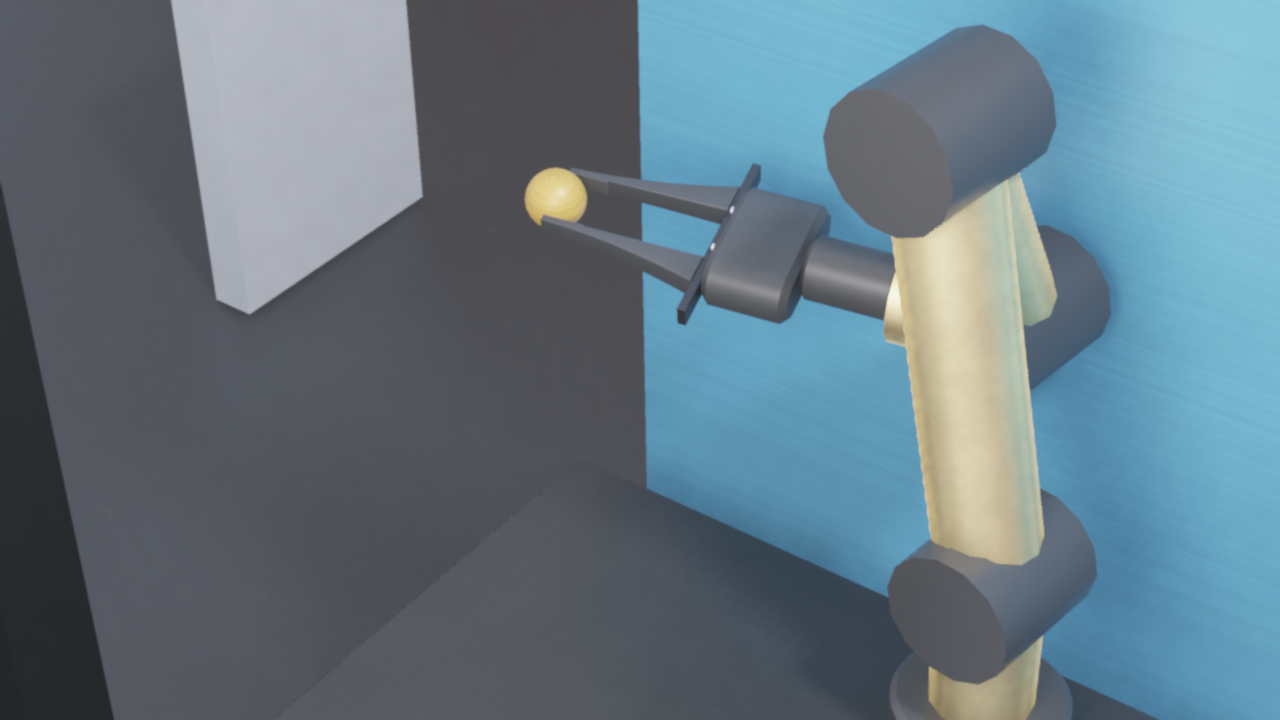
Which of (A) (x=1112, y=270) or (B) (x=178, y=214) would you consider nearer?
(A) (x=1112, y=270)

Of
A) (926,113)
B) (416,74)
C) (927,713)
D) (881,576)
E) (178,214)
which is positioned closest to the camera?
(926,113)

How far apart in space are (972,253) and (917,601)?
23.2 cm

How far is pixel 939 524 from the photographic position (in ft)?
4.368

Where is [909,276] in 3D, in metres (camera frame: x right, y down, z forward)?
(0.146, -0.045, 1.255)

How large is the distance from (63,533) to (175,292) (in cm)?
112.7

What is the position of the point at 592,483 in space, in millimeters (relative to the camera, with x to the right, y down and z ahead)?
(-34, 89, 1655)

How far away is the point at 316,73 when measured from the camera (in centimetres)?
325.6

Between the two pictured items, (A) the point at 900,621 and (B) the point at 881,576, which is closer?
(A) the point at 900,621

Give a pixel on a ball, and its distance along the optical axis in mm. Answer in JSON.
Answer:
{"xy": [556, 195], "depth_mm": 1478}

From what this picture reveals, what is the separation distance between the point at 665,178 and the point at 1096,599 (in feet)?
1.364

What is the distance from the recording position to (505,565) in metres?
1.585

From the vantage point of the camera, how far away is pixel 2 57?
395.3 cm

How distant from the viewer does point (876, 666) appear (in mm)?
1500

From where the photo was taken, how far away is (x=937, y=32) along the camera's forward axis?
1.417 meters

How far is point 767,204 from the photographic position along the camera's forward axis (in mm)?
1460

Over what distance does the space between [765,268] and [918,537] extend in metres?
0.314

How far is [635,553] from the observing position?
62.73 inches
